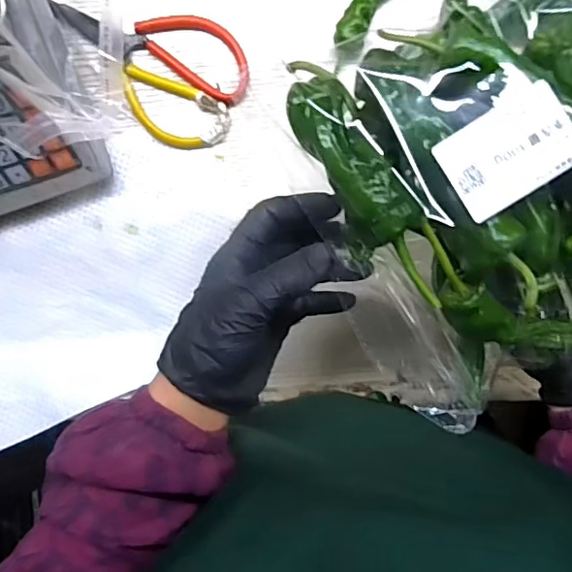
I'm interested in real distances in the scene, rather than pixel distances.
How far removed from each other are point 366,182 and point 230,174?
0.655 ft

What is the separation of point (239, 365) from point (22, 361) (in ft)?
0.870

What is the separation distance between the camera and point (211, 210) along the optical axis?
0.448m

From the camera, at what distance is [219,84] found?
17.30 inches

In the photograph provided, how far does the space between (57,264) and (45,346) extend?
71 millimetres

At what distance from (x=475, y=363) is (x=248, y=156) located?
0.238m

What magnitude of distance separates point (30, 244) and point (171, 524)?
279 millimetres

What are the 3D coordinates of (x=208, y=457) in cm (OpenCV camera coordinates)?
(-4.3, 9.5, 30.1)

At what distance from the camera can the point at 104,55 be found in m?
0.442

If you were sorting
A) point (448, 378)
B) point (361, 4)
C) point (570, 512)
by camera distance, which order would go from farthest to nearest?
1. point (361, 4)
2. point (448, 378)
3. point (570, 512)

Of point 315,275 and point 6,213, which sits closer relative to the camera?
point 315,275

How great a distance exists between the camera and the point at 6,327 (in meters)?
0.464

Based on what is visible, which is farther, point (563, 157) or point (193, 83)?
point (193, 83)

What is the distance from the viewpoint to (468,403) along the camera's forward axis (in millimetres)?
314

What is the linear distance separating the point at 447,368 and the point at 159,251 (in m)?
0.250

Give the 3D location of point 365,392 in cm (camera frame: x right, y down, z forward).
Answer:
(6.4, 8.7, 44.5)

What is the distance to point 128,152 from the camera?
44.7cm

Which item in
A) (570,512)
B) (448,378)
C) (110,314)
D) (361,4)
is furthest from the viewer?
(110,314)

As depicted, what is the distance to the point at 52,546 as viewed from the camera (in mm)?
278

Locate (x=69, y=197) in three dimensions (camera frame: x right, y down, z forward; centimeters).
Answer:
(-17.7, -7.2, 45.2)

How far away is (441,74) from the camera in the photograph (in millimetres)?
256

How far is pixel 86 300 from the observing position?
0.462 metres

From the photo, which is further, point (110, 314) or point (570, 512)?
point (110, 314)
